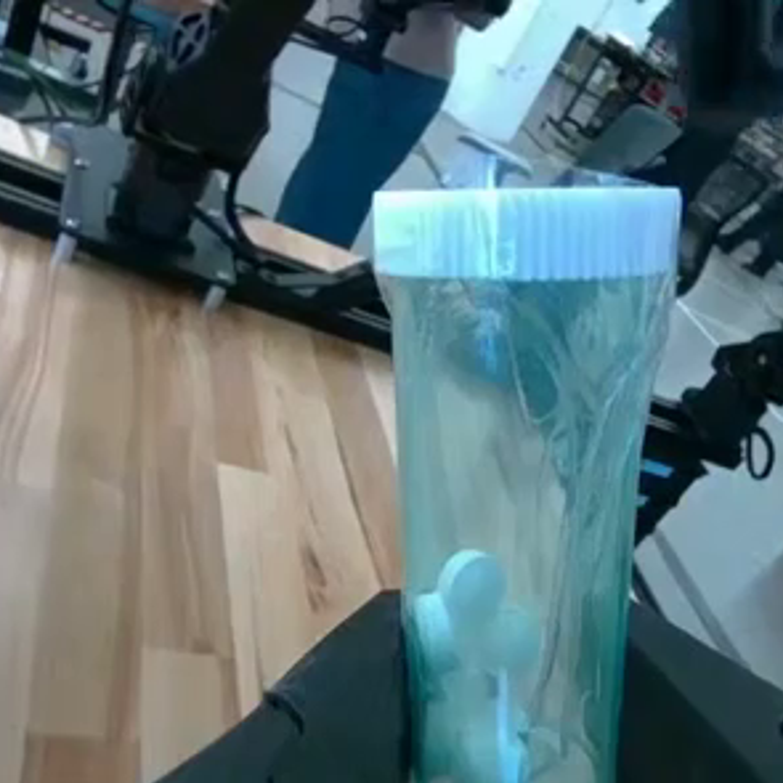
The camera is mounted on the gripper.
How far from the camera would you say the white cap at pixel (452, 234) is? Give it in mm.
76 millimeters or so.
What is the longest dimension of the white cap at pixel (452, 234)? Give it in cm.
Maybe 2.8 centimeters.
